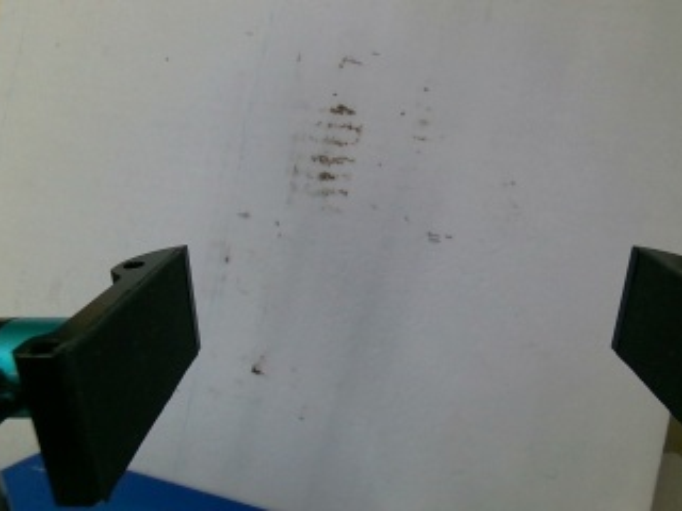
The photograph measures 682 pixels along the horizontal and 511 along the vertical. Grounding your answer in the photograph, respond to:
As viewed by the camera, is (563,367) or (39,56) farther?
(39,56)

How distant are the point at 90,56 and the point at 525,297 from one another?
34.2 centimetres

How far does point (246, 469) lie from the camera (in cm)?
30.6

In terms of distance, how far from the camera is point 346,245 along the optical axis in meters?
0.30

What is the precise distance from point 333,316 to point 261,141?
0.13 m

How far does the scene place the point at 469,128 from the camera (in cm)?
29.4

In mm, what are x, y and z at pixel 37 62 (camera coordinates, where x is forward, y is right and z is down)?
(342, -218, -139)

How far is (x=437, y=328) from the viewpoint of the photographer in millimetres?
292

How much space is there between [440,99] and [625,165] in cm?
12.4

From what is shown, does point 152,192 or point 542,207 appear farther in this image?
point 152,192

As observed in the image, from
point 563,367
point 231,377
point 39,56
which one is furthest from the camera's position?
point 39,56

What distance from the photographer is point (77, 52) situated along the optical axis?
338mm

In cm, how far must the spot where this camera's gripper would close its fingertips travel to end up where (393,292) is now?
18.6

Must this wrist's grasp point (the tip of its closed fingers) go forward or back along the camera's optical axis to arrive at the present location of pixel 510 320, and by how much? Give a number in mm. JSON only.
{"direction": "forward", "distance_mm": 173}

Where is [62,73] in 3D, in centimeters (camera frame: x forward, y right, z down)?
(33.9, -19.8, -13.0)

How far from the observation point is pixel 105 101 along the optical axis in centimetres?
33.3

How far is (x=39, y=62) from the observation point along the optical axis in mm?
342

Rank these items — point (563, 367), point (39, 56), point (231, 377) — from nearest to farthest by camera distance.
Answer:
1. point (563, 367)
2. point (231, 377)
3. point (39, 56)

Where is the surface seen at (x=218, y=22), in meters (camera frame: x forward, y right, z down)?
(0.323, -0.084, -0.161)

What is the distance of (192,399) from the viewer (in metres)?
0.31

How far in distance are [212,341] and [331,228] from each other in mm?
110

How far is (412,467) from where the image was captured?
290mm

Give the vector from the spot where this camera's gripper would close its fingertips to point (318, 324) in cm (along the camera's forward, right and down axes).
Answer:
(19.0, -3.0, 3.8)

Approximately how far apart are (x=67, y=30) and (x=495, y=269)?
13.51 inches

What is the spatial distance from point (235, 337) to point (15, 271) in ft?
0.55

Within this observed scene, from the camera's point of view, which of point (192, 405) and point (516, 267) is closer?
point (516, 267)

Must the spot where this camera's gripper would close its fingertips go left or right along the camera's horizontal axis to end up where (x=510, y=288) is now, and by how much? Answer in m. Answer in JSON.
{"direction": "right", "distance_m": 0.091}
